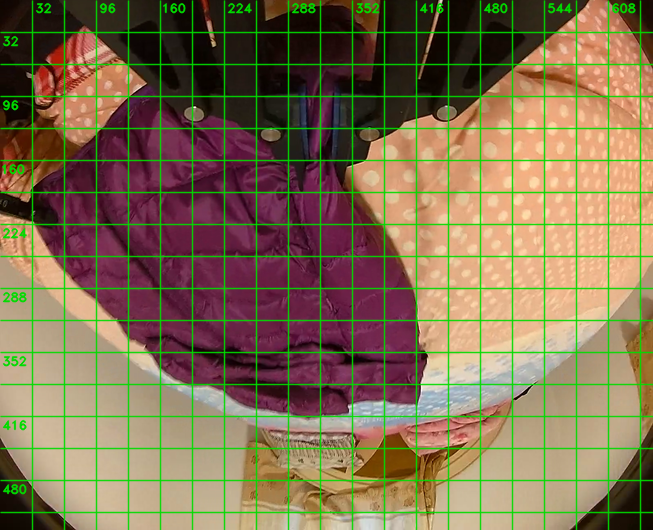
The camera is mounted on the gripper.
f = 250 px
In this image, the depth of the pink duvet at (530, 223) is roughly 154 millimetres.
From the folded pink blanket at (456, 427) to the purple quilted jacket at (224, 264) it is 1426 millimetres.
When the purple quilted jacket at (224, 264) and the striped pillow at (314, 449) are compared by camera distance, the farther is the striped pillow.
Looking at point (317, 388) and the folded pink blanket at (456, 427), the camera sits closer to point (317, 388).
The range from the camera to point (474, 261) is 186 millimetres.
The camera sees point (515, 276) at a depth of 201 millimetres.
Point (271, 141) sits 81 millimetres from the camera.
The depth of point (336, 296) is 189 millimetres.
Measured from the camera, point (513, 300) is 233 millimetres away.
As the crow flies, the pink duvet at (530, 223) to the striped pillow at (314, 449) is 1653 millimetres.
